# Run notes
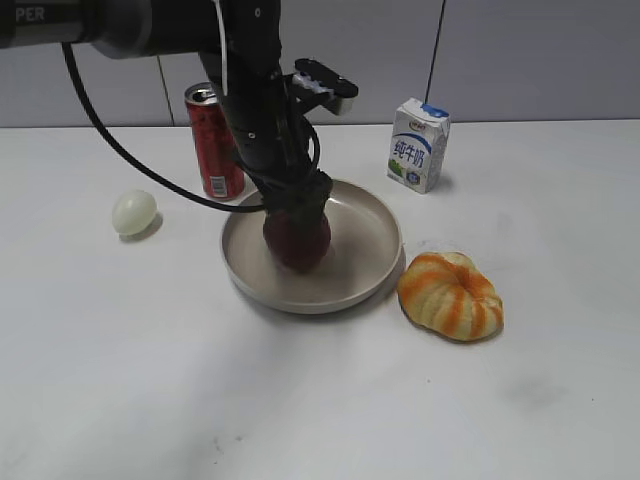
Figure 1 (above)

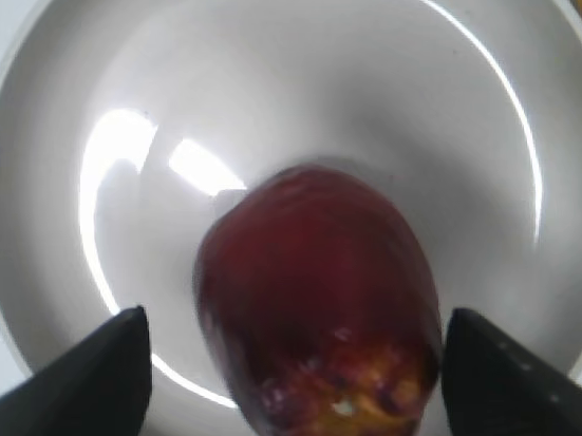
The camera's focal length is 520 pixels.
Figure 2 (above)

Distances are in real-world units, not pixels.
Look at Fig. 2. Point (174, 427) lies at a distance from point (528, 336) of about 13.9 centimeters.
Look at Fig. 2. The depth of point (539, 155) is 19.6 centimeters.
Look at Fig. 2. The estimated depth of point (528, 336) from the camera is 19.6 centimeters.
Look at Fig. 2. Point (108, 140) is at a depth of 19.9 centimeters.
